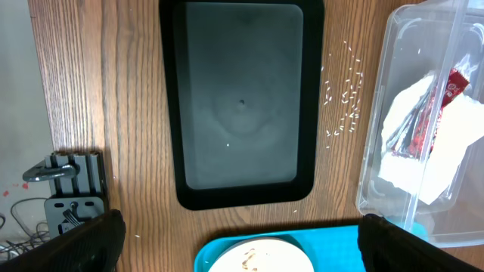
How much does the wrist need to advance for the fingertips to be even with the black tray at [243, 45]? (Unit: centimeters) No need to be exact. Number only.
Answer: 26
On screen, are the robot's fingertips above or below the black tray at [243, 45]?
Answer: below
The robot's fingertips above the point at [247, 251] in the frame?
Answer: yes
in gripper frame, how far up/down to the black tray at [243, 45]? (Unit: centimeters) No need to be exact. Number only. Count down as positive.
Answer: -4
